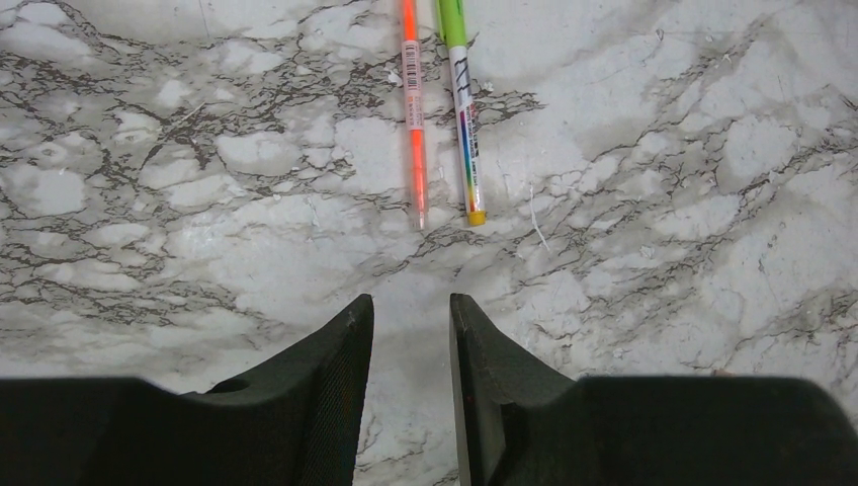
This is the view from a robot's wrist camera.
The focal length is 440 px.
How much lateral travel brings the tool tip in line with the green-topped white pen near (x=464, y=122)?
right: 26 millimetres
What is the depth gap between the gripper fingertips and the green-topped white pen near (x=464, y=122), along the approach direction only?
127 millimetres
Would you say the thin orange-red pen near (x=413, y=112) is less than 180 millimetres from the gripper's fingertips?
yep
